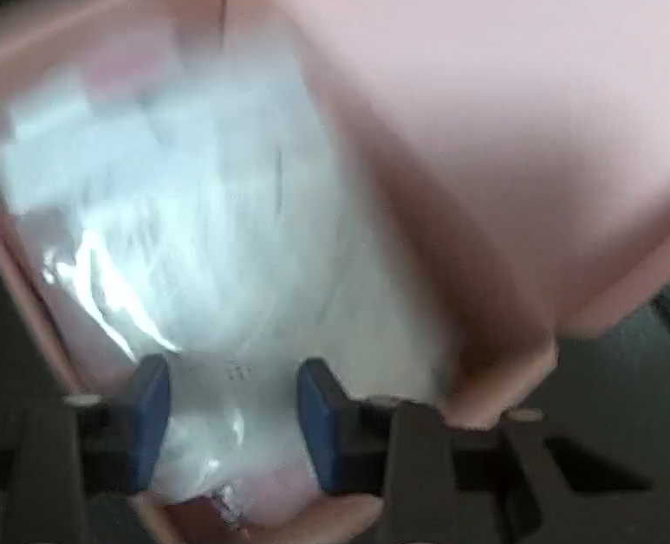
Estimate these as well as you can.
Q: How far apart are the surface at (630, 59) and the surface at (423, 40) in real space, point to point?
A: 2.7 in
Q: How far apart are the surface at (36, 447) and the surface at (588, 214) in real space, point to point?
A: 6.7 in
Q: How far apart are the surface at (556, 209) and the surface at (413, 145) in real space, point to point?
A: 2.1 in
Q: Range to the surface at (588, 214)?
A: 7.5 in
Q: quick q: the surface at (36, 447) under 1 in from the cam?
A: no
